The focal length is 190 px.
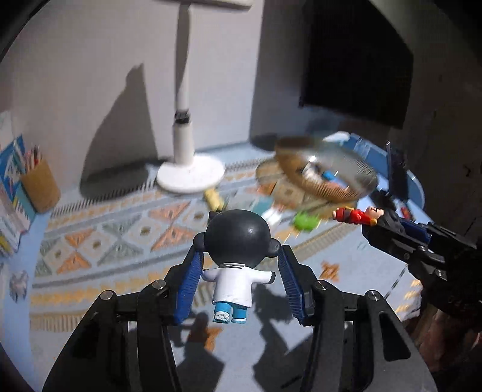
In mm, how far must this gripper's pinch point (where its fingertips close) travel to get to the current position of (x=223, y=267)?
32

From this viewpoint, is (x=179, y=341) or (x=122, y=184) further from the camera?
(x=122, y=184)

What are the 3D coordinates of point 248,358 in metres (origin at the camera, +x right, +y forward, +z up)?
(0.011, 0.152, -0.176)

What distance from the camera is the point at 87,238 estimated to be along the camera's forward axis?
0.824ft

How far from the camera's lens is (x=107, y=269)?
21.7cm

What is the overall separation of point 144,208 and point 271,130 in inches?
17.34

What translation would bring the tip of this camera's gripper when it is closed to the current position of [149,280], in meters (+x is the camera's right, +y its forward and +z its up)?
(-0.124, 0.088, -0.074)

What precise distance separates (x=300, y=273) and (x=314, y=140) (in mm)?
498

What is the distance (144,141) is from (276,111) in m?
0.391

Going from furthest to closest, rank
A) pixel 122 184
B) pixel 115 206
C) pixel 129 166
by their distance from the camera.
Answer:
pixel 129 166 > pixel 122 184 > pixel 115 206

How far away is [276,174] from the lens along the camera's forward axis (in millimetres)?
448

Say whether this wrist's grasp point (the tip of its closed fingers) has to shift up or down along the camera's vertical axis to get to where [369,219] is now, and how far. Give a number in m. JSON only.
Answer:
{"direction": "up", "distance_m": 0.021}

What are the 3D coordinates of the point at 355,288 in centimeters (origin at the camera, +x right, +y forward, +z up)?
(17.7, 22.0, -13.2)

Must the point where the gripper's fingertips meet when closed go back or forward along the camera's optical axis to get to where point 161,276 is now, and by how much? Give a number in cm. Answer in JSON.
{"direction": "forward", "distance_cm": 9.5}

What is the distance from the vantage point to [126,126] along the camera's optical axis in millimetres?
364

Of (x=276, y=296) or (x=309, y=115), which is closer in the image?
(x=276, y=296)

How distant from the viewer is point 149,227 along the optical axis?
0.952 feet

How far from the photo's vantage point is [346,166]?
0.463 m

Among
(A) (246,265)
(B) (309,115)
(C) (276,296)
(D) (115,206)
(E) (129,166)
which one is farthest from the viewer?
(B) (309,115)

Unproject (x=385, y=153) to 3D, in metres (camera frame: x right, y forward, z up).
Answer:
(0.527, 0.496, 0.171)

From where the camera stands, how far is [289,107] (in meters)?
0.527

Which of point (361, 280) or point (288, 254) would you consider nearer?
point (288, 254)

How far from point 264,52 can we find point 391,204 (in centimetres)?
54.6

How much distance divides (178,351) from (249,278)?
0.513 feet

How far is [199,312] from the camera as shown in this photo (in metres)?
0.194

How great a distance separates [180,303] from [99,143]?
0.466 meters

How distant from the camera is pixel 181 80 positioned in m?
0.302
